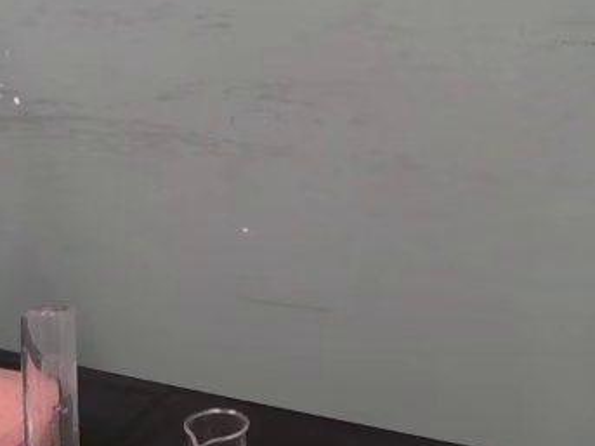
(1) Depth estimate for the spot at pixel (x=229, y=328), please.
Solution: 85.9 centimeters or so.
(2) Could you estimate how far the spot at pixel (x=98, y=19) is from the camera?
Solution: 82.0 centimeters.
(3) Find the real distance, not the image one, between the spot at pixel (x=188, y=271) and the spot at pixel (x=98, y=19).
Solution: About 32.1 centimeters.
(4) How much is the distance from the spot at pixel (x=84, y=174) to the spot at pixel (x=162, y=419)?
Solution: Best guess: 45.9 centimeters.
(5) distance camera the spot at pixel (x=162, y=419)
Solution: Roughly 51.0 centimeters from the viewpoint.
